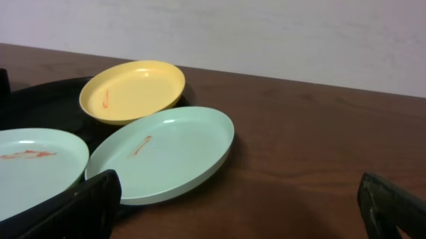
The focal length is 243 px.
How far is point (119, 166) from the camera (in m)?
0.31
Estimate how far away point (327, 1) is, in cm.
48.4
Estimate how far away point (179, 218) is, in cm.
26.1
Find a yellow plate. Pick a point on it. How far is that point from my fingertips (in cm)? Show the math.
Where the fingertips would meet: at (235, 192), depth ≈ 9.5 cm
Yellow plate: at (133, 89), depth ≈ 45.2 cm
Forward = object depth − fingertip depth = 45.2 − 9.5 = 35.7 cm
Right of the fingertips ≈ -19.2 cm
Down from the fingertips ≈ -6.2 cm
Distance = √(forward² + right² + down²) = √(35.7² + (-19.2)² + (-6.2)²) = 41.0 cm
